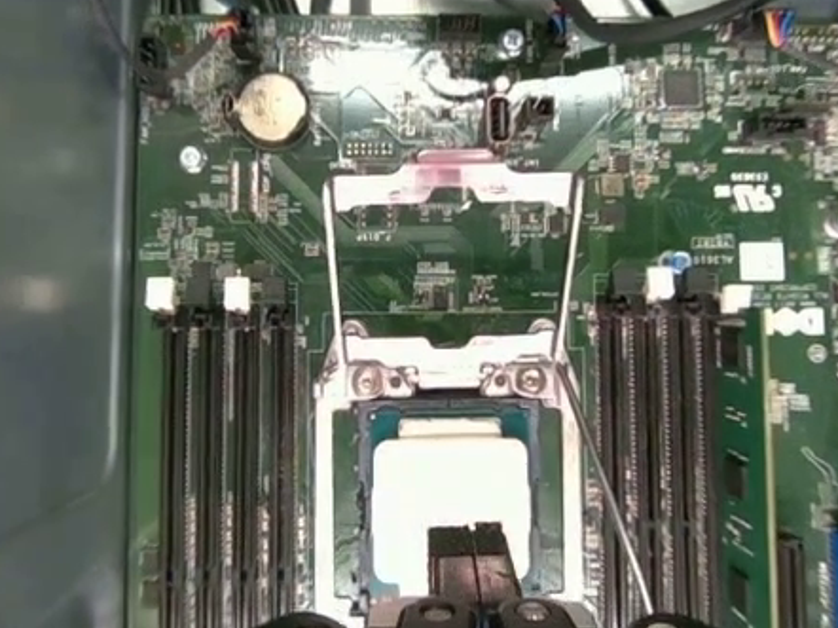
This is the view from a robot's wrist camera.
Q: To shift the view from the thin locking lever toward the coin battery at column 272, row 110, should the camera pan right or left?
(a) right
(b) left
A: b
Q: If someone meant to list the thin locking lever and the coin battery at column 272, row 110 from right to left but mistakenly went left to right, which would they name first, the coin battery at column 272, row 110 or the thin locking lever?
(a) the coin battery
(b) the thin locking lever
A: a
